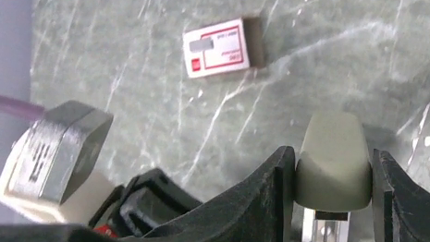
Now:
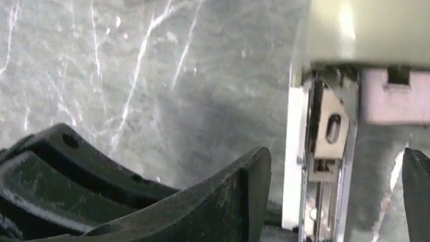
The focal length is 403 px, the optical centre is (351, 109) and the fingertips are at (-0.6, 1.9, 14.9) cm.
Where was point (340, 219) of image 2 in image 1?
[342, 240]
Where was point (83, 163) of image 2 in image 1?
[172, 194]
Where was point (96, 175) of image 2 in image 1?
[180, 203]
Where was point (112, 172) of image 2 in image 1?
[188, 201]
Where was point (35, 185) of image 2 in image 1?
[151, 208]
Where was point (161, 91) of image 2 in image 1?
[227, 145]
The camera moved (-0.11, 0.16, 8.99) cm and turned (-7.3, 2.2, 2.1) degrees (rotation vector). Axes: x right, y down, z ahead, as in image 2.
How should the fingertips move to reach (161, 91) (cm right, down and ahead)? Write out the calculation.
Match in image 1: (227, 145)
Lens distortion: small
Without the rotation = (227, 145) rotated by (7.3, -2.2, -2.1) degrees = (211, 99)
Disparity in x = 211 - 161 = 50 px
Pixels from centre = 211 - 351 = -140 px
Depth = (focal length * move right - pixels from centre * move ahead) / disparity = (403 * (-0.11) - (-140) * 8.99) / 50 = (-44.33 - (-1258.6)) / 50 = 1214.27 / 50 = 24.3 cm
Right of the camera = (x - centre x) * depth / focal length = (161 - 351) * 24.3 / 403 = -11.5 cm
Down from the camera = (y - centre y) * depth / focal length = (91 - 109) * 24.3 / 403 = -1.1 cm
Offset = (right, down, depth) - fingertips = (-11.5, -1.1, 24.3) - (-0.6, 1.9, 14.9) = (-10.9, -3.0, 9.4) cm
Would closing now pinch that exact spot? no
